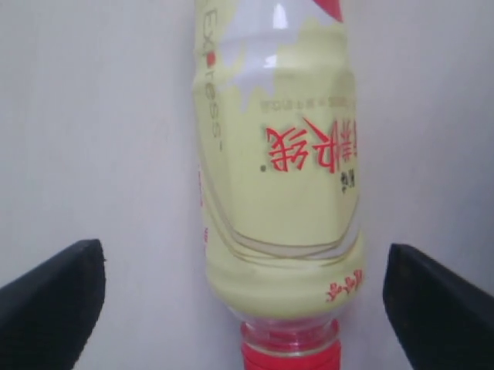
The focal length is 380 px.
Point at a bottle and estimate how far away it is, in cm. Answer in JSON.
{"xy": [273, 88], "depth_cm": 12.3}
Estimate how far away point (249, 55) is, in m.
0.12
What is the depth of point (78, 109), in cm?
22.9
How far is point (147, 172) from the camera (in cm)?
21.4
